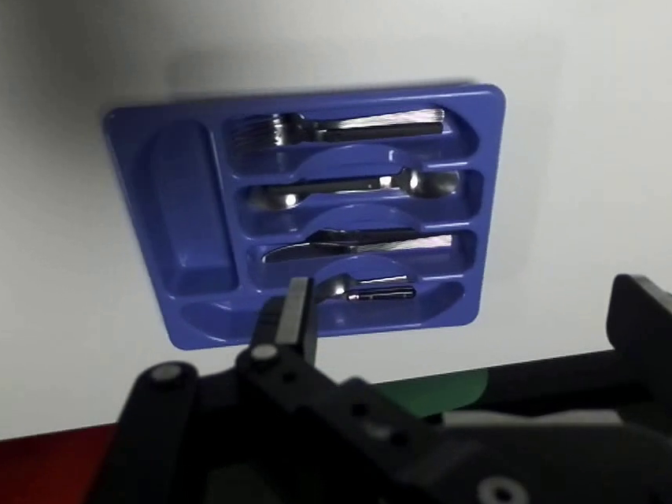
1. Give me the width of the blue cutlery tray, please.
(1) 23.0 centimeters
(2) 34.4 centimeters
2
